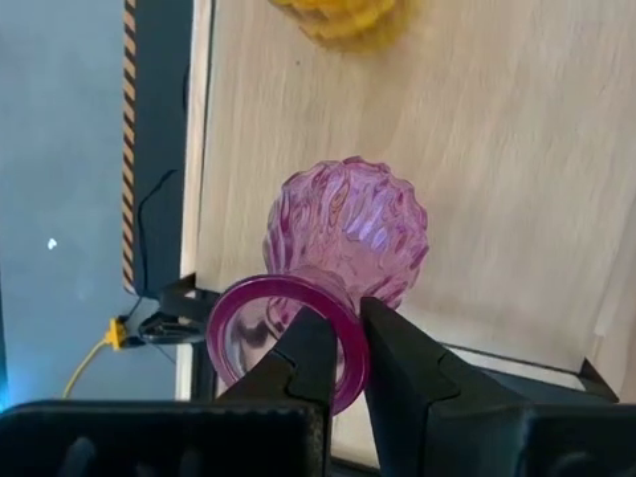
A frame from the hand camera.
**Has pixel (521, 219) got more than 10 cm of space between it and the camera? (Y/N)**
Y

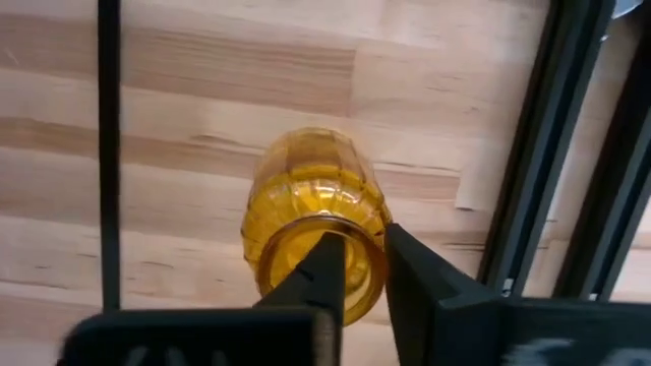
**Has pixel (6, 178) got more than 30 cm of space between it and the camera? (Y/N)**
N

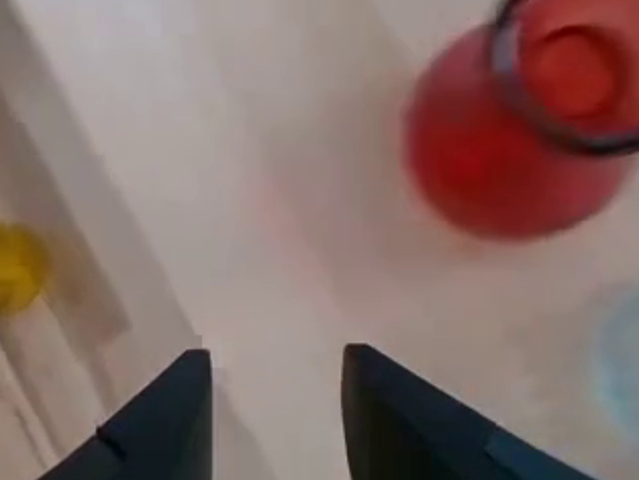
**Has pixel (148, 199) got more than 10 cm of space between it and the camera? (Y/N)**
Y

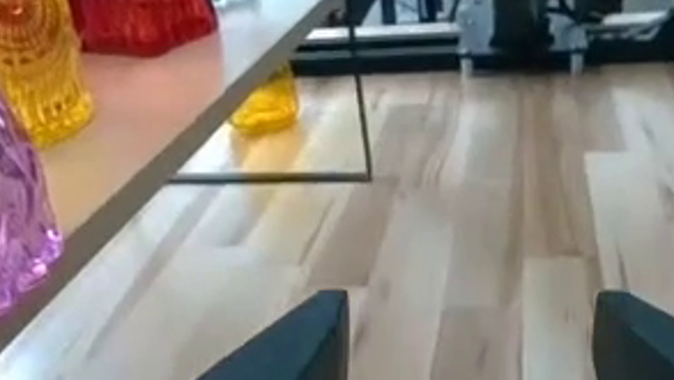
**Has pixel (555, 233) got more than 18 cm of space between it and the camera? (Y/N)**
Y

